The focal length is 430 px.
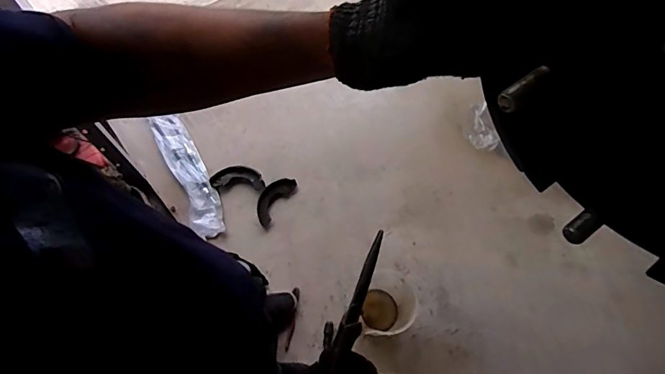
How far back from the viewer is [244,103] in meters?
1.713

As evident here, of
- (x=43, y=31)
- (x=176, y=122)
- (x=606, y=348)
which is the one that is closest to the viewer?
(x=43, y=31)

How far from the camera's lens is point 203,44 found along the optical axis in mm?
329

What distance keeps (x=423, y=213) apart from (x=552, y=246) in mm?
478

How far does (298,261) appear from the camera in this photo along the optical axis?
59.86 inches

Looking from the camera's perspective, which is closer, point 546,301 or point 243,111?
point 546,301

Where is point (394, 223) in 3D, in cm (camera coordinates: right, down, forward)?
(22.7, 13.4, 158.4)

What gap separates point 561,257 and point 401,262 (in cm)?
57.0

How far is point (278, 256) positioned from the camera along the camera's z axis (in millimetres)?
1521

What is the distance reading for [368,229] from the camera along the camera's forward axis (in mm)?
1570

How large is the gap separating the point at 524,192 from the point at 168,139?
55.01 inches

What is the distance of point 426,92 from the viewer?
1781 mm

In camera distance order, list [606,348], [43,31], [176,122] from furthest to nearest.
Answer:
[176,122]
[606,348]
[43,31]

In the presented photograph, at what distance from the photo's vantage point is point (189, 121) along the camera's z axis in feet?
5.691

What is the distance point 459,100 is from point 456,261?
26.82 inches

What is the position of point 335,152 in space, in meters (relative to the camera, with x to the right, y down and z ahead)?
(0.010, -0.139, 1.703)

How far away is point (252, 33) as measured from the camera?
32.1cm

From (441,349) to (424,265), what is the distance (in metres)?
0.288

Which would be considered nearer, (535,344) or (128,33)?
(128,33)

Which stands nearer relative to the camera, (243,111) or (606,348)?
(606,348)

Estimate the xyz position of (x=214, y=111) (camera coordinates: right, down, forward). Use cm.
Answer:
(-47.3, -30.2, 172.0)

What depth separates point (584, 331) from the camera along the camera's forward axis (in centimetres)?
143.1

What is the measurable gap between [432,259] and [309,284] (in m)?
0.457
